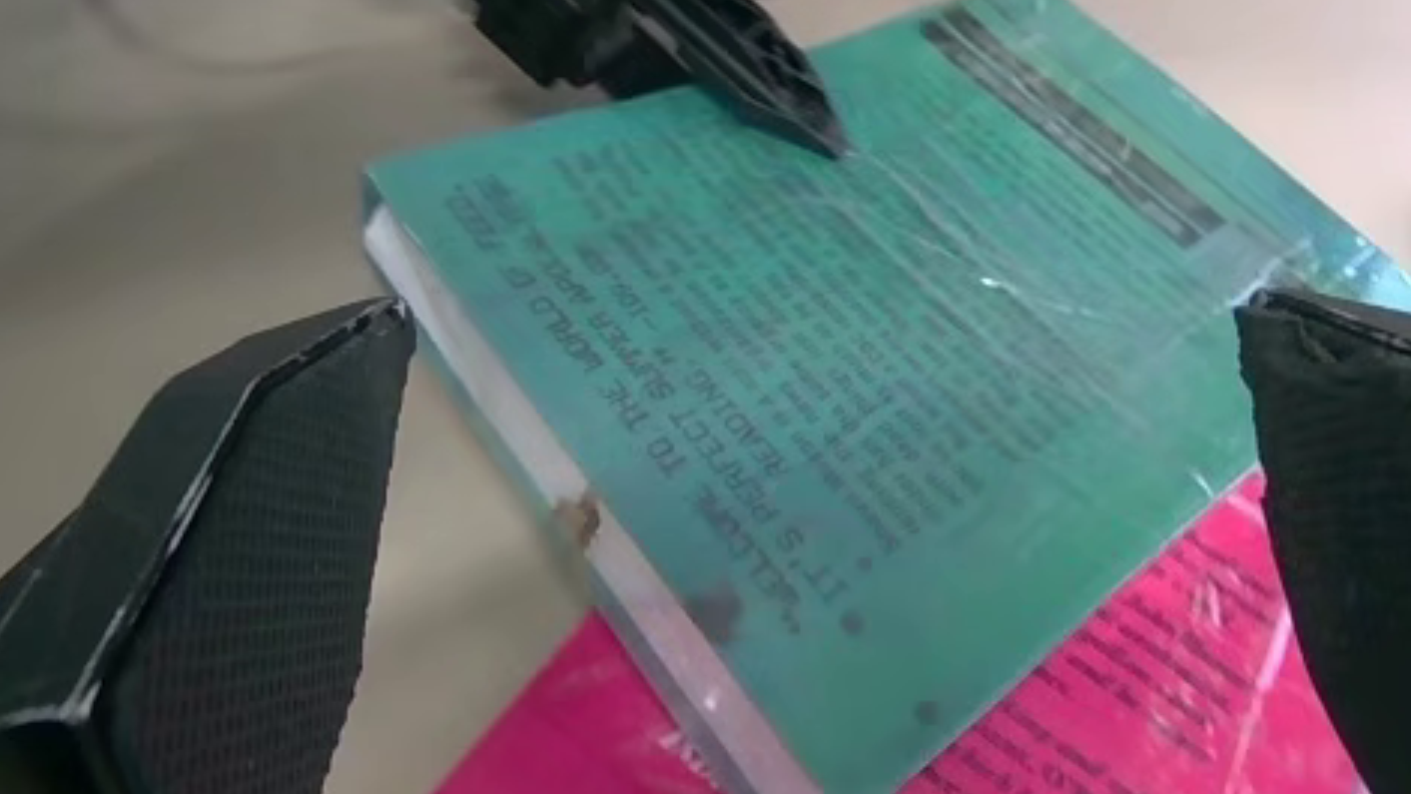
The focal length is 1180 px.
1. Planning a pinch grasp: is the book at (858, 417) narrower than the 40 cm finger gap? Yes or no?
Yes
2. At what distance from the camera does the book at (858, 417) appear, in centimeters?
25.3 cm
